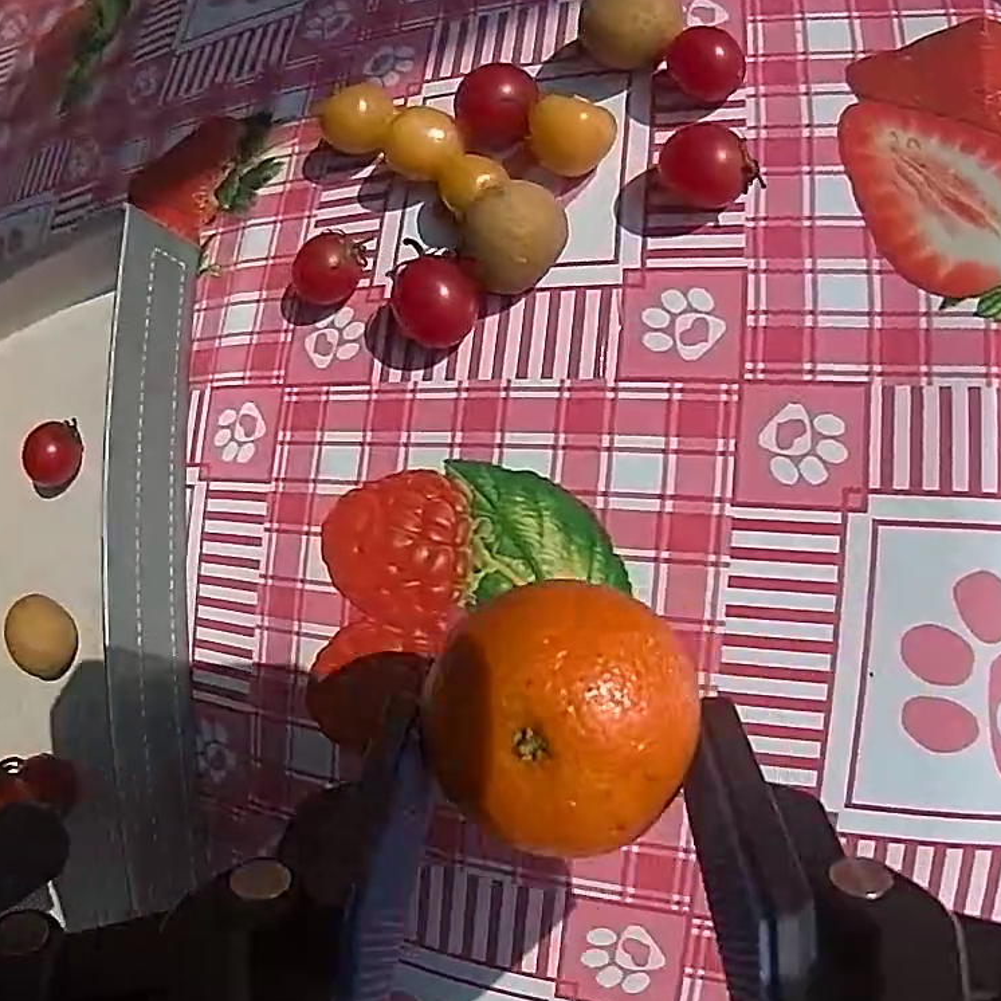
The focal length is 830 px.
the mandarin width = 3.7 centimetres
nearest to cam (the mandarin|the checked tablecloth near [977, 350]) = the mandarin
